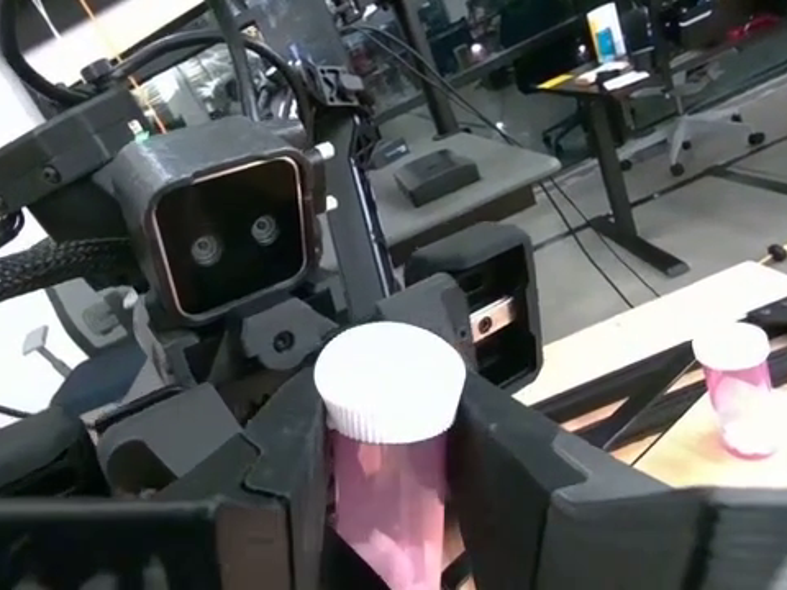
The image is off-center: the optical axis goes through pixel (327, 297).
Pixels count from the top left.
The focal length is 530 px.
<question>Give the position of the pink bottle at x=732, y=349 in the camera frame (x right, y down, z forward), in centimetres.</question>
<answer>(16.9, 2.4, 22.6)</answer>
